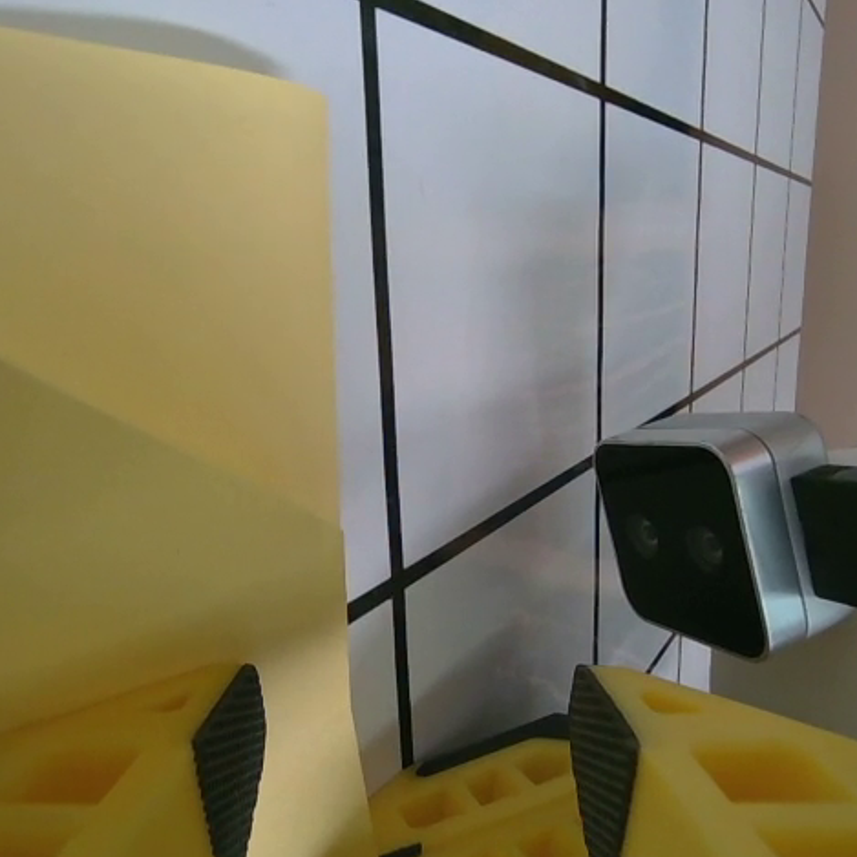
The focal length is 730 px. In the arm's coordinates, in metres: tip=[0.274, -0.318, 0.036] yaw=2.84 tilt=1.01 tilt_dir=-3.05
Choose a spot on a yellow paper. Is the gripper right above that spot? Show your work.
Yellow paper: pixel (83, 423)
Going straight down, the gripper lands at: (301, 660)
Offset right in the image ≈ -0.032 m
Offset up in the image ≈ 0.037 m
Image right, in the arm's axes = (cos(yaw), sin(yaw)) = (cos(2.84), sin(2.84)) = (-0.955, 0.297)
Image up, in the arm's axes = (-sin(yaw), cos(yaw)) = (-0.297, -0.955)
Move = offset right × image right + offset up × image up = -0.032 × (-0.955, 0.297) + 0.037 × (-0.297, -0.955) = (0.020, -0.045) m
Target = tip + move = (0.274, -0.318) + (0.020, -0.045) = (0.294, -0.363) m
Distance to move = √(0.020² + (-0.045)²) = 0.049 m
Lined up (within 0.02 m)? 0.049 ≥ 0.02, so no
